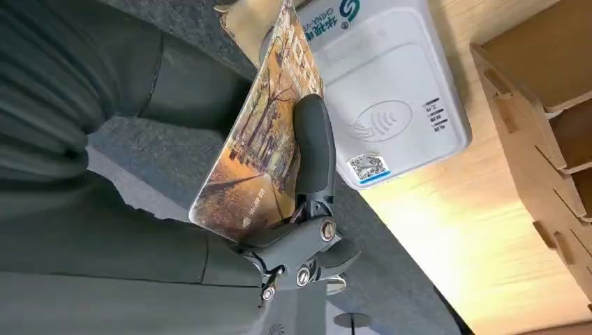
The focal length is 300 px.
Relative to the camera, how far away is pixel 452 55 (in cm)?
18.3

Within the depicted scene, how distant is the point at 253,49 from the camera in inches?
7.67

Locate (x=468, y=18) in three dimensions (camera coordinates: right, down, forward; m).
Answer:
(0.097, -0.085, 0.168)

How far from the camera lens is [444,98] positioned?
0.172 meters

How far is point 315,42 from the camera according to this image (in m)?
0.157

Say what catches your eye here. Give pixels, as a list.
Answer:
- card [260, 133]

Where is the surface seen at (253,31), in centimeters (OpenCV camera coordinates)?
(-2.7, -8.6, 18.6)

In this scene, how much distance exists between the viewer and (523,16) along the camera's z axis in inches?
6.48

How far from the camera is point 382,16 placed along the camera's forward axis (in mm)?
145

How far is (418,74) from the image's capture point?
0.163 meters

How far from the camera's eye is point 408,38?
0.151 m
